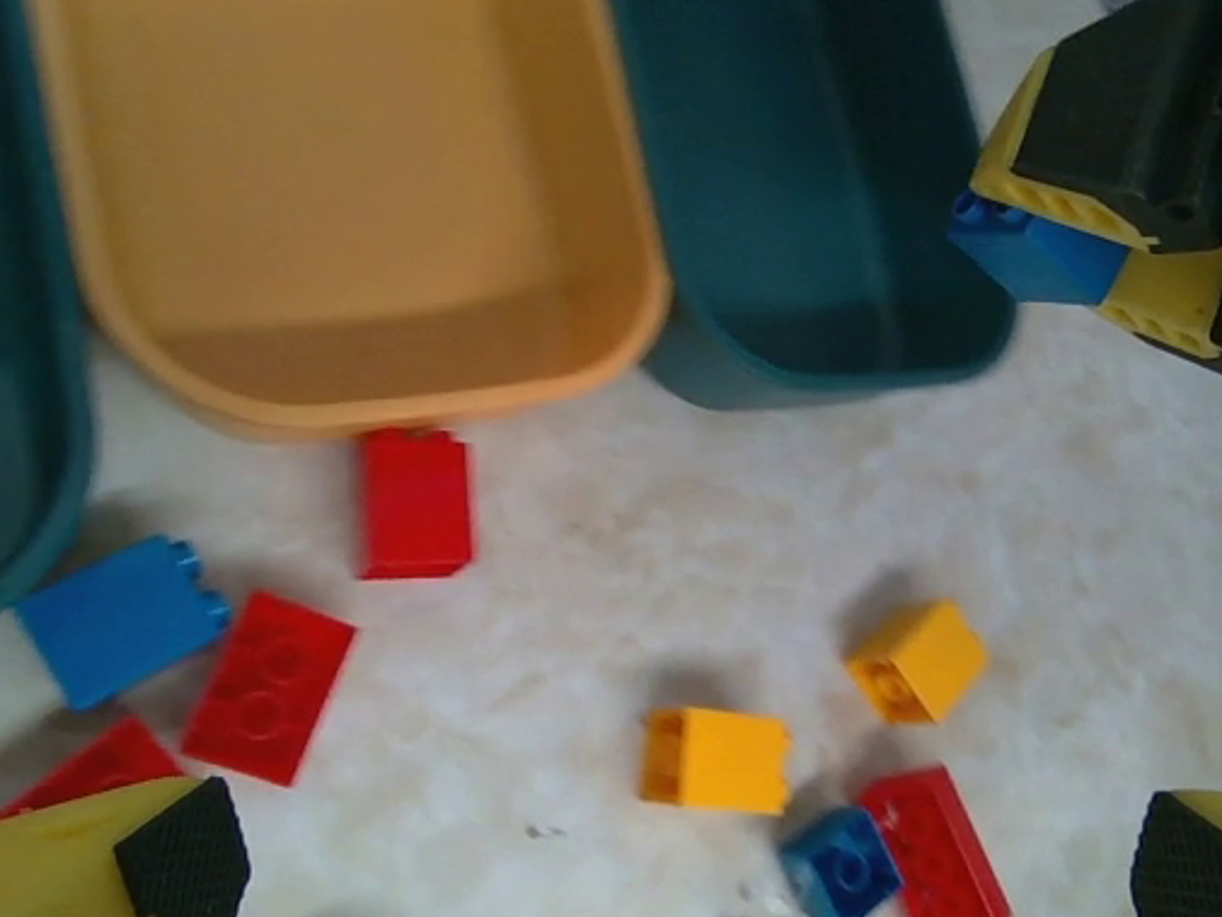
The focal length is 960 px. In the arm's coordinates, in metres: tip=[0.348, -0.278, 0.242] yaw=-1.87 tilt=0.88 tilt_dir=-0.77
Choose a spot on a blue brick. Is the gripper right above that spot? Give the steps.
Blue brick: pixel (129, 615)
Where the gripper would land: (321, 791)
Error right in the picture ≈ -0.058 m
Error up in the picture ≈ 0.044 m
Picture right, in the arm's axes = (cos(yaw), sin(yaw)) = (cos(-1.87), sin(-1.87)) = (-0.295, -0.956)
Picture up, in the arm's axes = (-sin(yaw), cos(yaw)) = (0.956, -0.295)
Move = error right × picture right + error up × picture up = -0.058 × (-0.295, -0.956) + 0.044 × (0.956, -0.295) = (0.059, 0.042) m
Goal = tip + move = (0.348, -0.278) + (0.059, 0.042) = (0.407, -0.236) m
Length of the move = √(0.059² + 0.042²) = 0.072 m
Lined up (within 0.02 m)? 0.072 ≥ 0.02, so no
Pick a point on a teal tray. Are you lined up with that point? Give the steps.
Teal tray: pixel (6, 402)
Where the gripper would land: (321, 791)
Error right in the picture ≈ -0.098 m
Error up in the picture ≈ 0.105 m
Picture right, in the arm's axes = (cos(yaw), sin(yaw)) = (cos(-1.87), sin(-1.87)) = (-0.295, -0.956)
Picture up, in the arm's axes = (-sin(yaw), cos(yaw)) = (0.956, -0.295)
Move = error right × picture right + error up × picture up = -0.098 × (-0.295, -0.956) + 0.105 × (0.956, -0.295) = (0.129, 0.063) m
Goal = tip + move = (0.348, -0.278) + (0.129, 0.063) = (0.477, -0.215) m
Length of the move = √(0.129² + 0.063²) = 0.144 m
Lined up (within 0.02 m)? 0.144 ≥ 0.02, so no
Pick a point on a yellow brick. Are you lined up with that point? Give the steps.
Yellow brick: pixel (925, 656)
Where the gripper would land: (321, 791)
Error right in the picture ≈ 0.206 m
Error up in the picture ≈ 0.049 m
Picture right, in the arm's axes = (cos(yaw), sin(yaw)) = (cos(-1.87), sin(-1.87)) = (-0.295, -0.956)
Picture up, in the arm's axes = (-sin(yaw), cos(yaw)) = (0.956, -0.295)
Move = error right × picture right + error up × picture up = 0.206 × (-0.295, -0.956) + 0.049 × (0.956, -0.295) = (-0.014, -0.211) m
Goal = tip + move = (0.348, -0.278) + (-0.014, -0.211) = (0.334, -0.489) m
Length of the move = √((-0.014)² + (-0.211)²) = 0.211 m
Lined up (within 0.02 m)? 0.211 ≥ 0.02, so no
